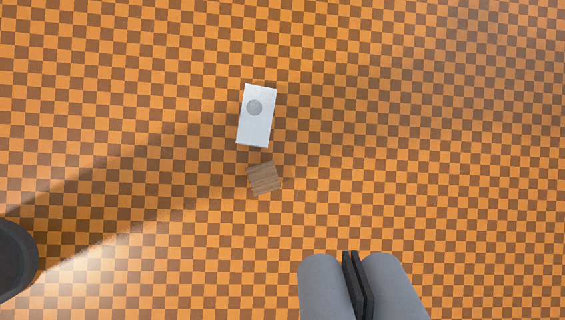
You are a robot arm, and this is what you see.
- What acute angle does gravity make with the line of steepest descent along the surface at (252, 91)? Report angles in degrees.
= 90
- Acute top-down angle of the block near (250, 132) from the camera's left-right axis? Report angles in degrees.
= 81
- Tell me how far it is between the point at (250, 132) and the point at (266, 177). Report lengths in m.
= 0.05
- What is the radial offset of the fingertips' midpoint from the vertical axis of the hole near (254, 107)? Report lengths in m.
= 0.09
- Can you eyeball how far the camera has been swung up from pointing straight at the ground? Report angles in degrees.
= 8
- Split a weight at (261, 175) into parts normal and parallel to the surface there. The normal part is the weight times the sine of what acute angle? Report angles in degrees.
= 90
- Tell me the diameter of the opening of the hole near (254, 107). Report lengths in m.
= 0.02
